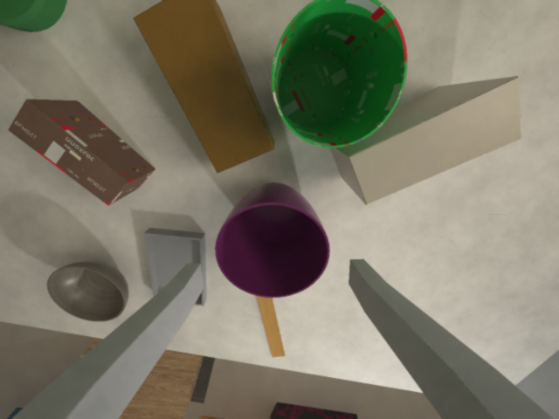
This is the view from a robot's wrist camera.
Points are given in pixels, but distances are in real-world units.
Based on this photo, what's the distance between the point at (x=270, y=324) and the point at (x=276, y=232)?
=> 16cm.
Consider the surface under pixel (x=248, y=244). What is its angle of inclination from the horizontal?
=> 79 degrees.
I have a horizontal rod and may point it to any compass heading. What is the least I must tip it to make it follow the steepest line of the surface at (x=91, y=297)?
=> 49 degrees.
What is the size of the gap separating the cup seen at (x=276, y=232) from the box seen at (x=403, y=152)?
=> 4cm.
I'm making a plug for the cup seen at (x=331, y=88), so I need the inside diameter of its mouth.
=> 7cm.
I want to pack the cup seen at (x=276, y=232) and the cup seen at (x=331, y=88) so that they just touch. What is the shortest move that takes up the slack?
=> 5cm.
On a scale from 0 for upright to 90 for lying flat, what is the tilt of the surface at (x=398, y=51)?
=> 0 degrees.
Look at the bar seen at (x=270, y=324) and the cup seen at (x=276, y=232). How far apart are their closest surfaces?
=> 7cm.
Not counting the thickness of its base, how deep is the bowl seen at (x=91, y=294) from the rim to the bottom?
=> 3cm.
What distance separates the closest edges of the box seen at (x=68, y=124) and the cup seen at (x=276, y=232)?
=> 9cm.
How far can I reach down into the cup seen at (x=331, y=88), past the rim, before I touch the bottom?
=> 10cm.
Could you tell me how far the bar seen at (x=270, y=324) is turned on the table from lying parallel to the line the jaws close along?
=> 82 degrees.
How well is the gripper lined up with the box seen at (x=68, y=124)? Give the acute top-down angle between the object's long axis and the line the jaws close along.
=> 49 degrees.
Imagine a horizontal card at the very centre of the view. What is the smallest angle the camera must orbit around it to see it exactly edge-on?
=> 66 degrees.
